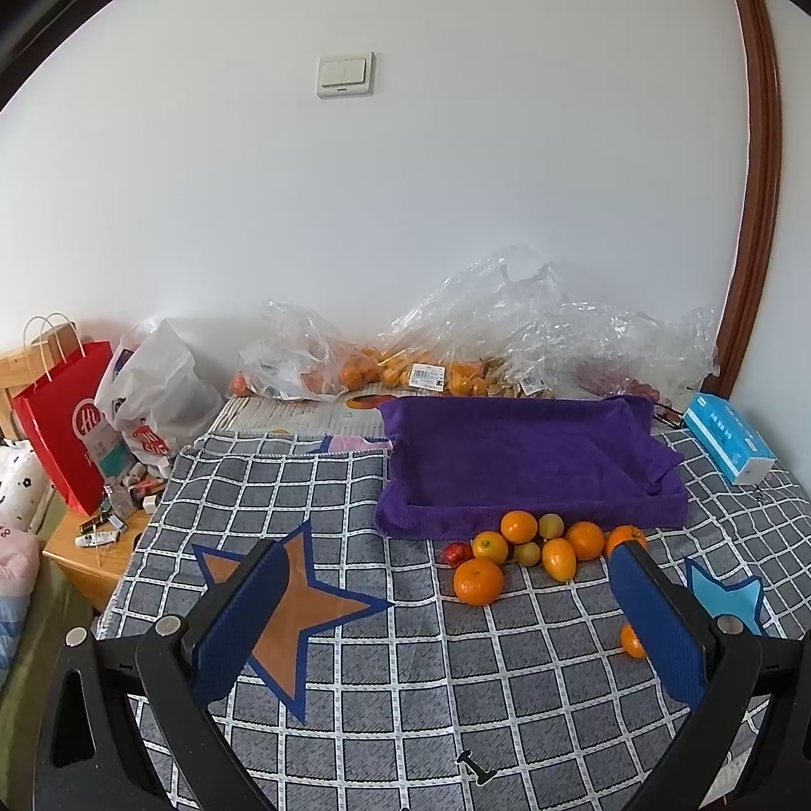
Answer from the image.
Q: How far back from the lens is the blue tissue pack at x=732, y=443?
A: 441 mm
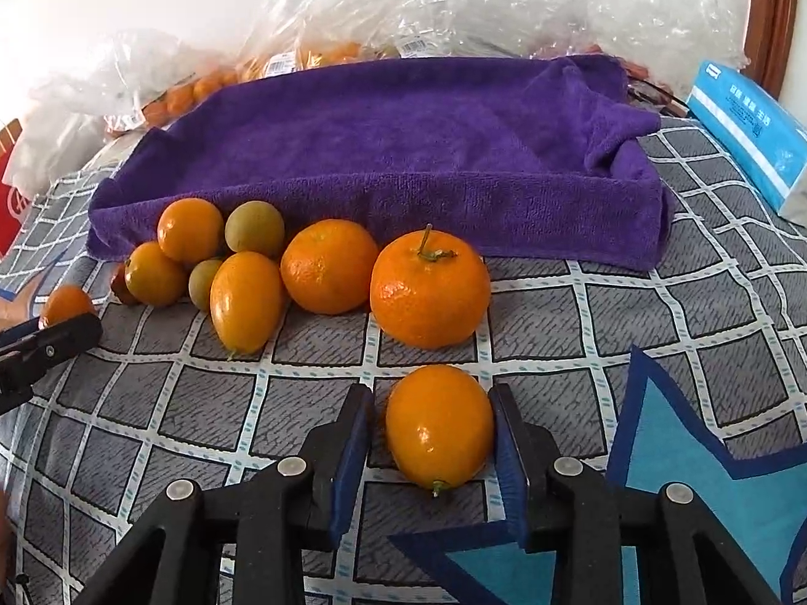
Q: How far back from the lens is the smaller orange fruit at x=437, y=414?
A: 97 mm
